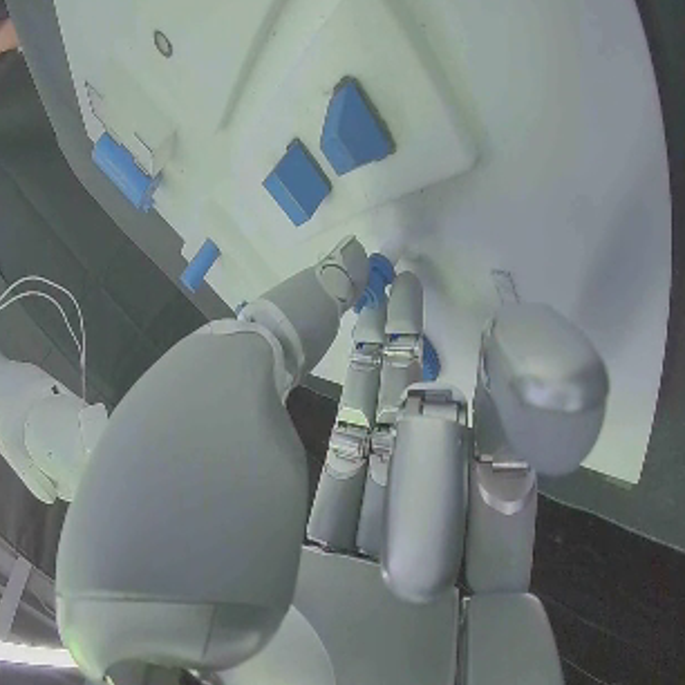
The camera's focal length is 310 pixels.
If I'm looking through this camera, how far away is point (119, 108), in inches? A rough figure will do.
6 in.
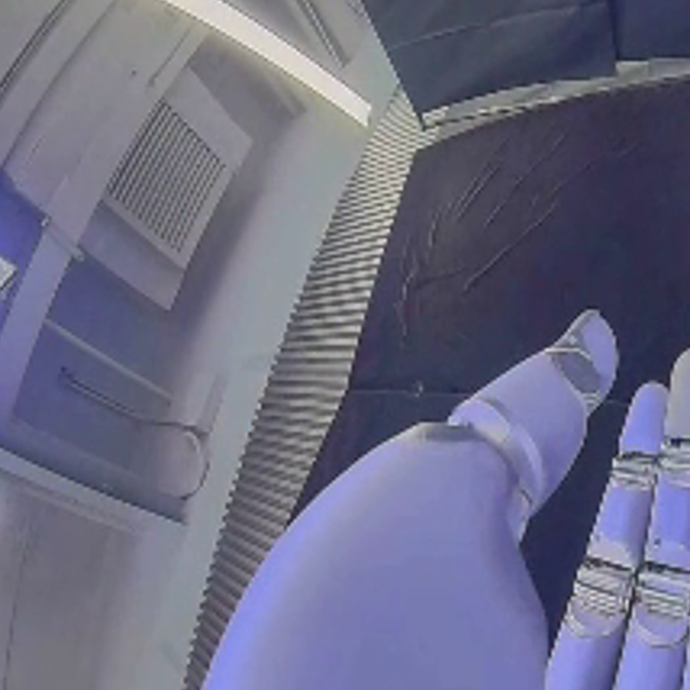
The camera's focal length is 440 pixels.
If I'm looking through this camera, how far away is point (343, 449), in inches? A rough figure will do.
46 in.
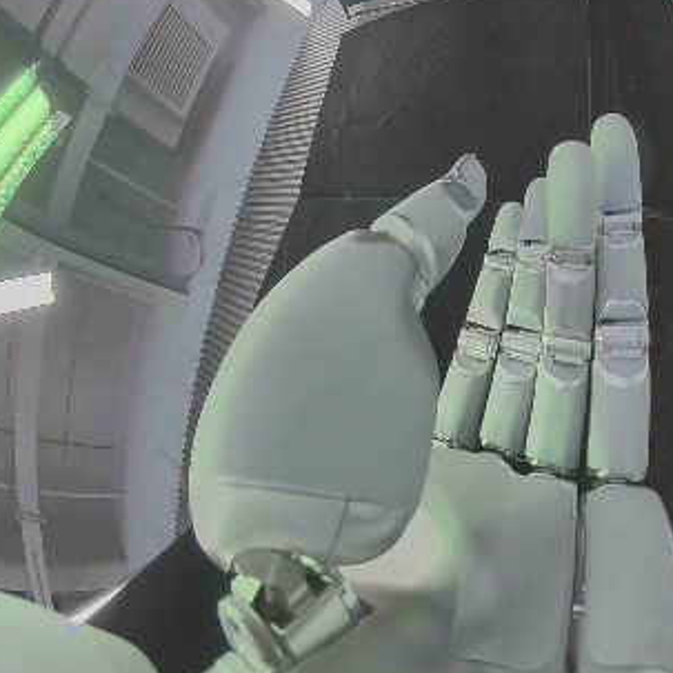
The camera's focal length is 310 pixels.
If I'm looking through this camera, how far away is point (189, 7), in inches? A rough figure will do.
52 in.
